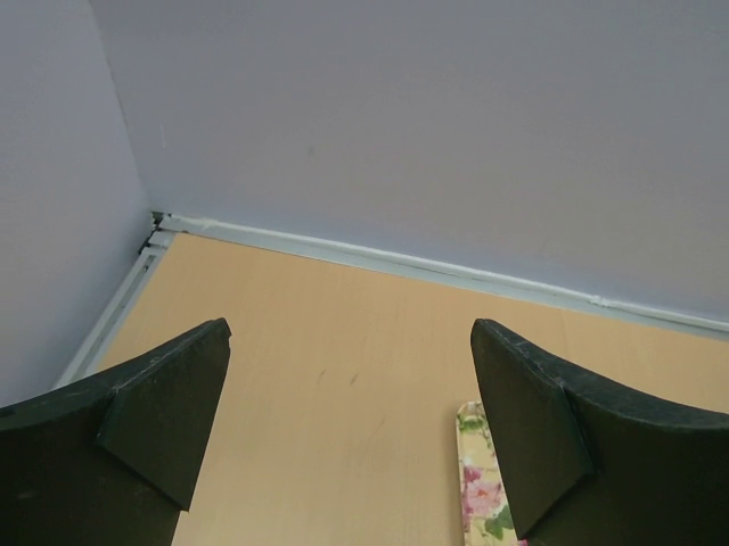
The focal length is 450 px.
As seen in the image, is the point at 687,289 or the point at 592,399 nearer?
the point at 592,399

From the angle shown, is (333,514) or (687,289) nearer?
(333,514)

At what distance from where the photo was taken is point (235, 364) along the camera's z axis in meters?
0.46

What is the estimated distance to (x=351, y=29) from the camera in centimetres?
40.0

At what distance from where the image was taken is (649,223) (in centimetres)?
51.1

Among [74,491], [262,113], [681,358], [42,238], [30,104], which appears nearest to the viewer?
[74,491]

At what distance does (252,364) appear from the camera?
462mm

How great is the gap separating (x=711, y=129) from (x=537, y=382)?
0.47 meters

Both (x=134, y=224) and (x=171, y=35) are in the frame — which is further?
(x=134, y=224)

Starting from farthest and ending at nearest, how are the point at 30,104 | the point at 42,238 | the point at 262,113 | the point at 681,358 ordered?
the point at 681,358
the point at 262,113
the point at 42,238
the point at 30,104

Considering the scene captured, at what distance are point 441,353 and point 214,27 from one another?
40.4cm

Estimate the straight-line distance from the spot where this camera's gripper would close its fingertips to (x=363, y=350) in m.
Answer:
0.35

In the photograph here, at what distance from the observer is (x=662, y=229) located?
1.685 feet

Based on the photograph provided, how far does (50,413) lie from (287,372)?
397 millimetres

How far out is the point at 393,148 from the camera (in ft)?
1.59

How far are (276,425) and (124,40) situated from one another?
407 millimetres

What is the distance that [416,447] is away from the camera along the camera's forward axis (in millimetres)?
431

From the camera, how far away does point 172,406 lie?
0.11 metres

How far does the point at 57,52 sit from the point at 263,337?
0.32 m

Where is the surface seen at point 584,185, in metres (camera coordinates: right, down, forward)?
(0.238, -0.103, 0.485)

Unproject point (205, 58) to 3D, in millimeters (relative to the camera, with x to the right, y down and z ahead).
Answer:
(-161, -219, 438)

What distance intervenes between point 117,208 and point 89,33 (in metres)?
0.19

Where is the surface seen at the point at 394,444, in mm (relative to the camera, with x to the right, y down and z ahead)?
(26, 160, 430)

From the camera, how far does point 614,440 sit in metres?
0.07

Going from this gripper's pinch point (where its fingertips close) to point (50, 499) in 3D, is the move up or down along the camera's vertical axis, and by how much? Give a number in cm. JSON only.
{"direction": "down", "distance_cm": 1.8}

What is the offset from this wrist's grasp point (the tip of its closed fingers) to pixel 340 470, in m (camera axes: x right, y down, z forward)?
(-0.020, 0.159, 0.257)

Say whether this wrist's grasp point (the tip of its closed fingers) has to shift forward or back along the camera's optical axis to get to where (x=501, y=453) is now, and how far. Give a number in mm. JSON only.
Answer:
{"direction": "back", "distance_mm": 26}
